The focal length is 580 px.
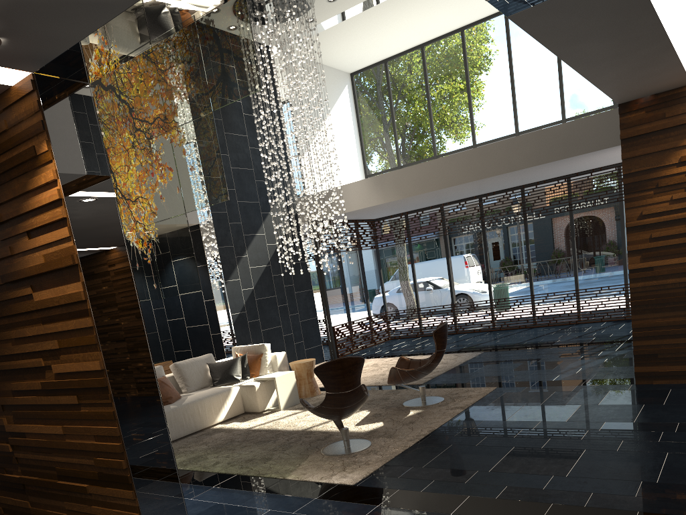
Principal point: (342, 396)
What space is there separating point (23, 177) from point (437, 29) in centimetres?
1056

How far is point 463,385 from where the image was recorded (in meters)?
7.52

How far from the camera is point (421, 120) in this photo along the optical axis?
12.1m

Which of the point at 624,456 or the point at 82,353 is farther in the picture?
the point at 624,456

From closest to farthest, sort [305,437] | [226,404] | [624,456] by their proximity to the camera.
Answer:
[624,456] → [305,437] → [226,404]

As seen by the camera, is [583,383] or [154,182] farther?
[583,383]

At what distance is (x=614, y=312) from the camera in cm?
1094

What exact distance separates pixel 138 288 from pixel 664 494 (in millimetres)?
4105

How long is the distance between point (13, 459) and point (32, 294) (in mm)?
1327

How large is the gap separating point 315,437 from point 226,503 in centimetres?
169

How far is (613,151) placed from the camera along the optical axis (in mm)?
8680

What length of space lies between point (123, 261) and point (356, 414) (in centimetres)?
397

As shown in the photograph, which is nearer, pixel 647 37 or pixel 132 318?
pixel 132 318

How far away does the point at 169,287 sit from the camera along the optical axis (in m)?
4.51

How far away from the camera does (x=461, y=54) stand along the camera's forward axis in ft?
37.2

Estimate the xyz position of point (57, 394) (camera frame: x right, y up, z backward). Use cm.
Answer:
(-171, 1, -346)

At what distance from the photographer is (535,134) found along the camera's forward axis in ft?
28.9

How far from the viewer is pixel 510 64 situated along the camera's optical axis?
10.9m

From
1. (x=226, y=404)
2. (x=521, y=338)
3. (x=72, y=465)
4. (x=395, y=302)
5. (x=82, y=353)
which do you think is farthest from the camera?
(x=395, y=302)

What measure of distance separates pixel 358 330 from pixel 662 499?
9555 millimetres

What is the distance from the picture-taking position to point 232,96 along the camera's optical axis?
3.71 m

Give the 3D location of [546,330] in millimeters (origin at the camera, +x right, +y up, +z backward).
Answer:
(3918, 1261, -11131)

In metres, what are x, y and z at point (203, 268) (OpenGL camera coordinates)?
(-2.28, 2.08, -9.41)
